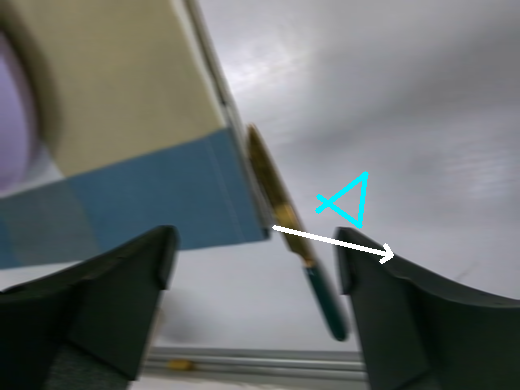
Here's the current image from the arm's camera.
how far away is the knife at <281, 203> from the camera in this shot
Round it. around 9 in
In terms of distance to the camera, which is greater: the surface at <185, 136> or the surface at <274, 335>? the surface at <274, 335>
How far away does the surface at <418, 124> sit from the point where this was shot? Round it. around 7 in
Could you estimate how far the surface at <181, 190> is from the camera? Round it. around 10 in
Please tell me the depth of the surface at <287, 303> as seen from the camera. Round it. around 11 in
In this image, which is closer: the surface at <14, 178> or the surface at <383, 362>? the surface at <383, 362>
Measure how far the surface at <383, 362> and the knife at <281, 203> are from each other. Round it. around 6 in
